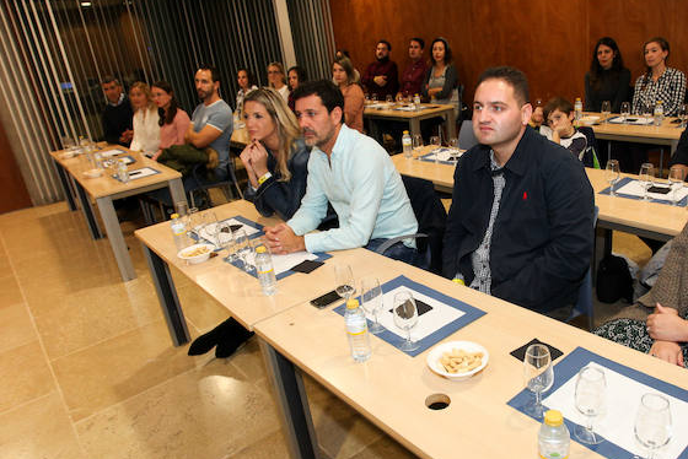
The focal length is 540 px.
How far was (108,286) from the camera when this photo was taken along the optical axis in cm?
463

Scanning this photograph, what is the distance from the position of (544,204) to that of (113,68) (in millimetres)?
7276

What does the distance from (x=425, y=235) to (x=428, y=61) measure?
19.2 feet

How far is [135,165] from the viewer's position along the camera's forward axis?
5.20 metres

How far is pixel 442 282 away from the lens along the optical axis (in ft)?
6.67

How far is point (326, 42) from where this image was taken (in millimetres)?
9690

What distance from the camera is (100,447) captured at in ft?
9.12

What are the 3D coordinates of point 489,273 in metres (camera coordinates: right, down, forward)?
(0.65, 0.19, 2.34)

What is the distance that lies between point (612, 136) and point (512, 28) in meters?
2.94

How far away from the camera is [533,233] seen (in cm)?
216

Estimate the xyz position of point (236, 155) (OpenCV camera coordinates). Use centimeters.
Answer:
(-123, -88, 676)

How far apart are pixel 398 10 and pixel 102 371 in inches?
265

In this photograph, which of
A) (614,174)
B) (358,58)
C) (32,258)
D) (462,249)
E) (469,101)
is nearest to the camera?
(462,249)

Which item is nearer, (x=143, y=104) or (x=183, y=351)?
(x=183, y=351)

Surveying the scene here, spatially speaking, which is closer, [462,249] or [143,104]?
[462,249]

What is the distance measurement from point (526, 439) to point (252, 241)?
5.94ft

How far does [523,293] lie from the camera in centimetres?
214

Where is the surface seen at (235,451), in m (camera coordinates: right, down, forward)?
(-0.48, 1.02, 2.57)

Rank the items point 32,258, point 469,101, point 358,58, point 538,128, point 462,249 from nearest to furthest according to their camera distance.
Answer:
point 462,249, point 538,128, point 32,258, point 469,101, point 358,58

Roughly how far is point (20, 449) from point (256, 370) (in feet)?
3.72

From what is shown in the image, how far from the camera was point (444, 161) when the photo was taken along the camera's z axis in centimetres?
400

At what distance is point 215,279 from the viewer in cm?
242

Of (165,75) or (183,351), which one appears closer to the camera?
(183,351)
